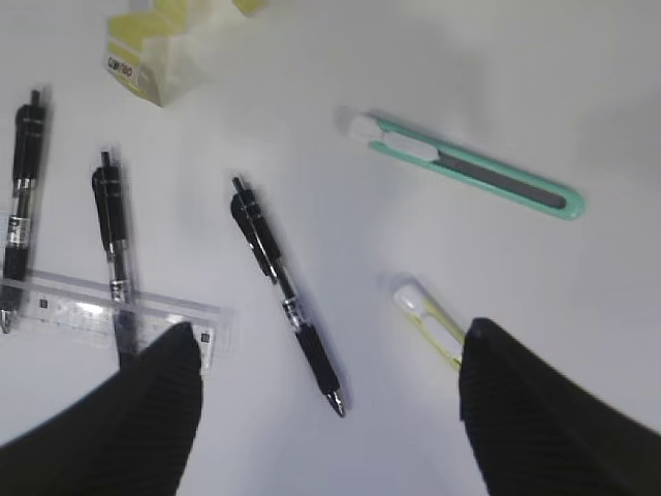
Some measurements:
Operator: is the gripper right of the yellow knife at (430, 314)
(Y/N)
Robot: N
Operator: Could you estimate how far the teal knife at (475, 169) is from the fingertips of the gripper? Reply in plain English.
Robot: I estimate 17.4 cm.
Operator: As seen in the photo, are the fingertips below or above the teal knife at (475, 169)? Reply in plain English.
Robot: The fingertips appear below the teal knife at (475, 169) in the photo.
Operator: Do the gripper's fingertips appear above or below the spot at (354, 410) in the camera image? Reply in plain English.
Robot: In the camera image, the gripper's fingertips are above the spot at (354, 410).
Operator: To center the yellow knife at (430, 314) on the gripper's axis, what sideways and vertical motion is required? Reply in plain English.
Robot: The gripper should go 5.7 cm to the right and 8.2 cm down.
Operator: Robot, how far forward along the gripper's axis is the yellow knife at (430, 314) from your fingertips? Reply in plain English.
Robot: 12.8 cm ahead.
